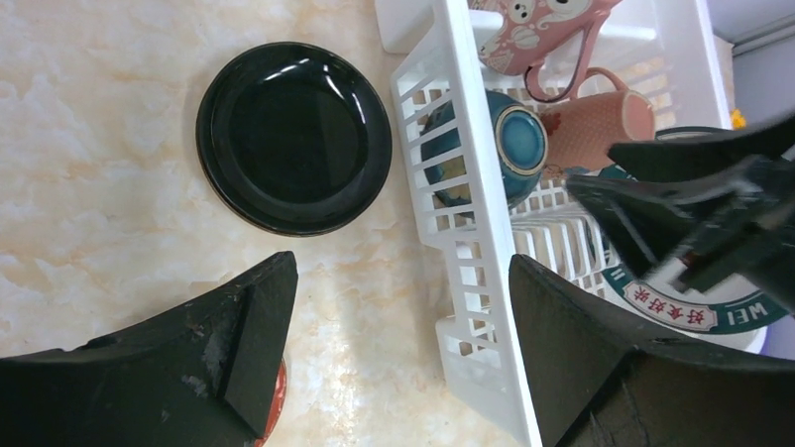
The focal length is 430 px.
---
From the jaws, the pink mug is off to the right as seen in the photo.
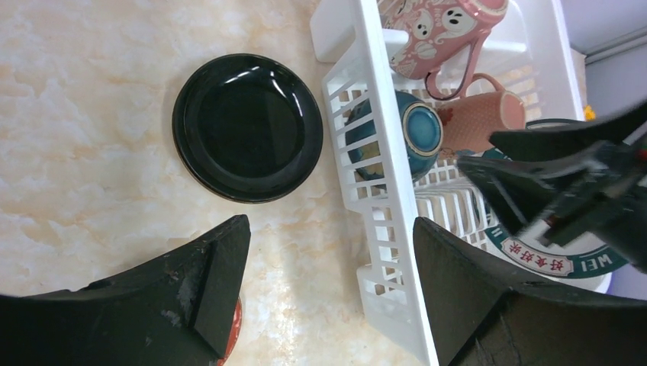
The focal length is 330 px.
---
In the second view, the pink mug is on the right.
